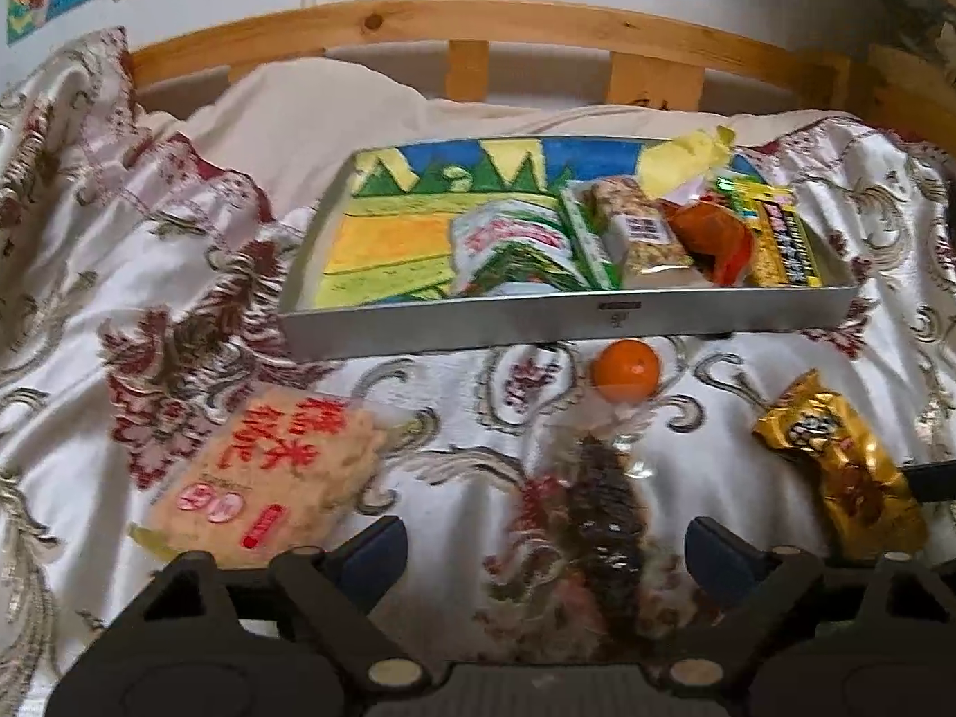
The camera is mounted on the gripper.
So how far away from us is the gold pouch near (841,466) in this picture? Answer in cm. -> 20.0
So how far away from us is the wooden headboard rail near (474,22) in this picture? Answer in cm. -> 44.7
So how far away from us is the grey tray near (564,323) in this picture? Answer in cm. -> 27.4
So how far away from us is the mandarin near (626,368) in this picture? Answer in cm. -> 24.8
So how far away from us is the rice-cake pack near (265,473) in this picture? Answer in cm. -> 17.6
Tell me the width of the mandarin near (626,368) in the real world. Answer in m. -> 0.036
